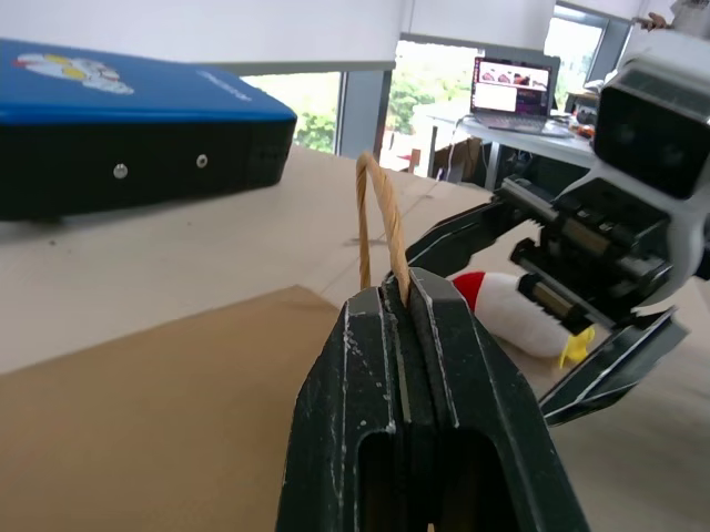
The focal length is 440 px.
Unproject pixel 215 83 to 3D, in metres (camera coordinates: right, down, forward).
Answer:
(-0.170, -0.220, 0.524)

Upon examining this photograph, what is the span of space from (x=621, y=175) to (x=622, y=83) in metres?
0.040

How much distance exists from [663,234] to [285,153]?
45.8 centimetres

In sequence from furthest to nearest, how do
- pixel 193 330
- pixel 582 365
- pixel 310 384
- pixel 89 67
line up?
pixel 89 67, pixel 193 330, pixel 582 365, pixel 310 384

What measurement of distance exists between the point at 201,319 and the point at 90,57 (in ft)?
1.097

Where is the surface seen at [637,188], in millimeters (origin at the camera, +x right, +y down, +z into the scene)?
(113, -32, 177)

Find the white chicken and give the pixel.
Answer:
(510, 315)

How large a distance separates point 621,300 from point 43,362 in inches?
12.38

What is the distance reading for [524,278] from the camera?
20.9 centimetres

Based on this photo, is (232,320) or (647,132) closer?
(647,132)

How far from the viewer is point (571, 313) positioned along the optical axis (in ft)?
0.640

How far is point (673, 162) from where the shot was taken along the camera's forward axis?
157mm

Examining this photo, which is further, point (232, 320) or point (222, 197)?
point (222, 197)

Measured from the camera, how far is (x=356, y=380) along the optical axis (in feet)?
0.201

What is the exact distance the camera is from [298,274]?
38.9cm

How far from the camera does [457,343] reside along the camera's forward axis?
0.067 metres

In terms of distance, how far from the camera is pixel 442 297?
0.077m

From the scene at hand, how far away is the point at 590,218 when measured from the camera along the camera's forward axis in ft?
0.585
